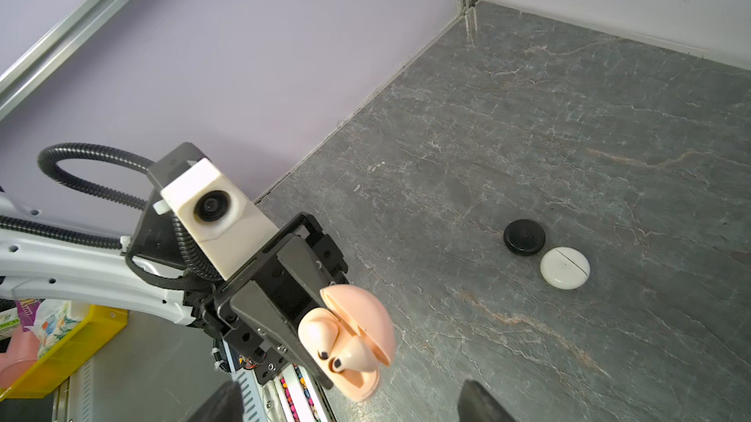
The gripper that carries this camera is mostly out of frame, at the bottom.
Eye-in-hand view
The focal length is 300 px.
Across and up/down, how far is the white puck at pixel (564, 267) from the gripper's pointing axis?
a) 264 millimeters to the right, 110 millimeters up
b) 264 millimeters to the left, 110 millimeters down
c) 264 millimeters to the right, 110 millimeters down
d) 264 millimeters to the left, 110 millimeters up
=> c
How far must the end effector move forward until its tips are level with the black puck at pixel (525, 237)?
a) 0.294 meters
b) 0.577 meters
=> a
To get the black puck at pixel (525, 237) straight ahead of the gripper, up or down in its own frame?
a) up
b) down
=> b
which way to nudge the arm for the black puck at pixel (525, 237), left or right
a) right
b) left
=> a
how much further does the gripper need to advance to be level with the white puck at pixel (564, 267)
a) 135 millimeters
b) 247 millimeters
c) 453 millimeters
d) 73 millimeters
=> b
